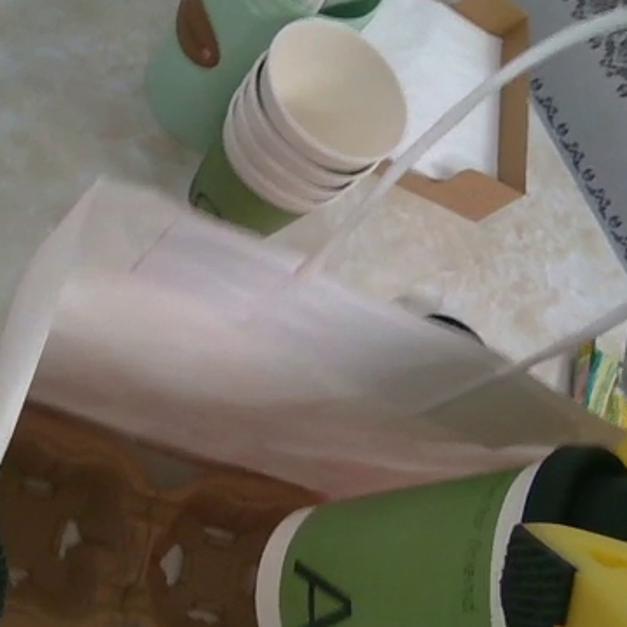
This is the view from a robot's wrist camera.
If the image were mirrored left-to-right, which side would the takeout coffee be on relative to the brown cup carrier, right or left?
left
Swiping on a touchscreen showing this image from the takeout coffee straight over to the brown cup carrier, would the swipe go left or right?
left
